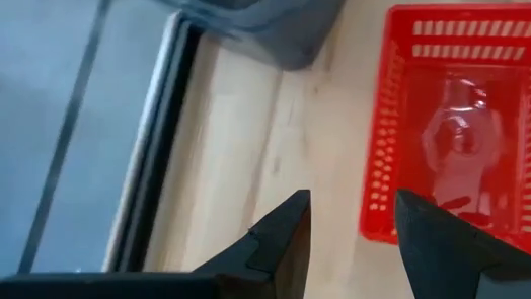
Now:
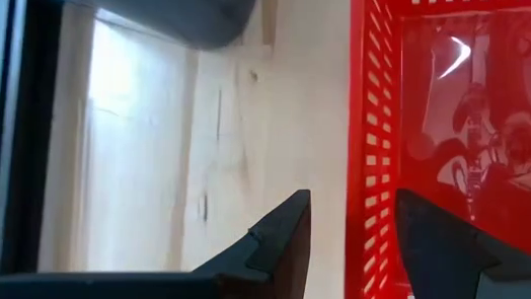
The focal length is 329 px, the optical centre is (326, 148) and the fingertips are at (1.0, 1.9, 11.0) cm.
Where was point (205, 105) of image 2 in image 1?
[283, 104]
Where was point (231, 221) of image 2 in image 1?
[293, 174]
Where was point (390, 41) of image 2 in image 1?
[401, 76]
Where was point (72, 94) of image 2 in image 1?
[198, 90]
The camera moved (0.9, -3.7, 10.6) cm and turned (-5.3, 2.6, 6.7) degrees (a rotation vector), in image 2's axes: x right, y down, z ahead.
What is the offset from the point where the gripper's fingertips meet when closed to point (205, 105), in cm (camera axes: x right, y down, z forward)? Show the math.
Same point in image 1: (283, 104)
Lens distortion: small
Without the rotation = (283, 104) rotated by (5.3, -2.6, -6.7) degrees = (260, 79)
Shift in x = 260 - 205 = 55 px
Pixels from centre = 260 - 326 = -66 px
Depth = (focal length * move right - pixels from centre * move ahead) / shift = (329 * 0.9 - (-66) * 10.6) / 55 = (296.1 - (-699.6)) / 55 = 995.7 / 55 = 18.1 cm
Right of the camera = (x - centre x) * depth / focal length = (205 - 326) * 18.1 / 329 = -6.7 cm
Down from the camera = (y - centre y) * depth / focal length = (105 - 148) * 18.1 / 329 = -2.4 cm
Offset = (right, down, depth) - fingertips = (-6.7, -2.4, 18.1) - (1.0, 1.9, 11.0) = (-7.7, -4.3, 7.1) cm
Between the fingers? no
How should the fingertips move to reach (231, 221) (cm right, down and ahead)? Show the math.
Same point in image 1: (293, 174)
Lens distortion: small
Without the rotation = (293, 174) rotated by (5.3, -2.6, -6.7) degrees = (280, 148)
Shift in y = 148 - 221 = -73 px
Pixels from centre = 148 - 148 = 0 px
Depth = (focal length * move down - pixels from centre * move ahead) / shift = (329 * (-3.7) - 0 * 10.6) / (-73) = (-1217.3 - 0) / (-73) = -1217.3 / (-73) = 16.7 cm
Right of the camera = (x - centre x) * depth / focal length = (231 - 326) * 16.7 / 329 = -4.8 cm
Down from the camera = (y - centre y) * depth / focal length = (221 - 148) * 16.7 / 329 = 3.7 cm
Offset = (right, down, depth) - fingertips = (-4.8, 3.7, 16.7) - (1.0, 1.9, 11.0) = (-5.8, 1.8, 5.7) cm
Between the fingers? no
